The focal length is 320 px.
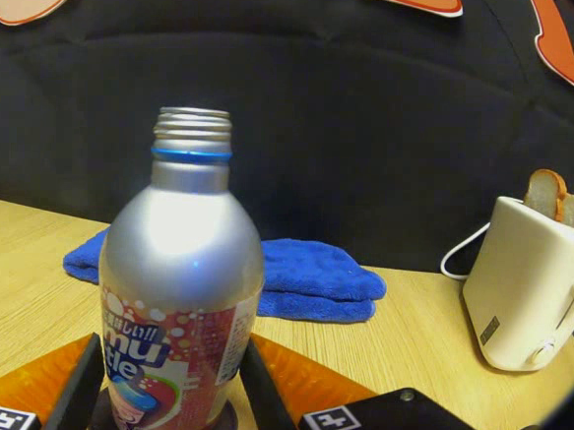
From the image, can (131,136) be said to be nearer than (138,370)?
No

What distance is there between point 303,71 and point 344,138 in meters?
0.098

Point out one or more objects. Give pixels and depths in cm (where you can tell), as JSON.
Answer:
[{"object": "folded blue towel", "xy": [314, 276], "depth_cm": 32.6}, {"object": "white toaster", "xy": [526, 296]}, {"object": "water bottle", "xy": [178, 306]}]

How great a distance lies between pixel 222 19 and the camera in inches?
11.78

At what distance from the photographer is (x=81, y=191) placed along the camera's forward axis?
39.9cm

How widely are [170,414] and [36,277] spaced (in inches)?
9.67

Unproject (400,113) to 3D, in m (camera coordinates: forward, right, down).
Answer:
(0.350, 0.147, -0.131)

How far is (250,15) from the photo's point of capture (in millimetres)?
298

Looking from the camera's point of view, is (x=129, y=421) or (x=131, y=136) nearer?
(x=129, y=421)

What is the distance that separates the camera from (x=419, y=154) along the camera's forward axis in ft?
1.226

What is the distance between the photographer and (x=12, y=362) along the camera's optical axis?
0.432ft

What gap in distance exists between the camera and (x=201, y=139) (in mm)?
91

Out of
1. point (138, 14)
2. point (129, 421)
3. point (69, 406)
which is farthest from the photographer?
point (138, 14)

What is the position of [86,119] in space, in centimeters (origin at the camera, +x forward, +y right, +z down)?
(35.1, -26.7, -15.4)

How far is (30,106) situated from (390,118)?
0.515m

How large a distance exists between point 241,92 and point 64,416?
1.199 feet

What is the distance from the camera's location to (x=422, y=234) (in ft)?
1.397

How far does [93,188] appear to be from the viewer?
397mm
